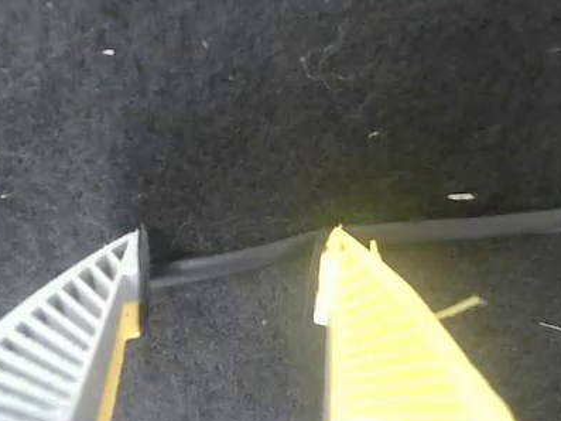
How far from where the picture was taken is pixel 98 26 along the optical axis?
0.100 m

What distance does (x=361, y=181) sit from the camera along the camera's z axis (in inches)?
4.68

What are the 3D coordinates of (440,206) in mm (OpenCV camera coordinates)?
(29, -1, 123)

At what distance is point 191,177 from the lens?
11.5cm

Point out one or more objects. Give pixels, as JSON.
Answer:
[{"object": "thin black cord", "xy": [483, 228]}]

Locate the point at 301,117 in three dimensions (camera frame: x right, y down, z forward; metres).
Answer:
(0.004, -0.016, 0.112)

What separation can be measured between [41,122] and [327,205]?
53 millimetres

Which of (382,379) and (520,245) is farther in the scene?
(520,245)

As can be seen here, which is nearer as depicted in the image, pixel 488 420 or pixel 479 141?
pixel 488 420

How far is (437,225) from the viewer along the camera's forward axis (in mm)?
124

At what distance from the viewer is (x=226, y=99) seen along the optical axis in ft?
0.356

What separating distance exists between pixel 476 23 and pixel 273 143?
0.126 ft

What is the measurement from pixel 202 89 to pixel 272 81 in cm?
1.2

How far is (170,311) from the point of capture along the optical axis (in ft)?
0.422

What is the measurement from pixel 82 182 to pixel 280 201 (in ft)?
0.119

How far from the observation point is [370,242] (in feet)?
0.409

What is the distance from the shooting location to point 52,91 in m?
0.104

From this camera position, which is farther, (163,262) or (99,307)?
(163,262)
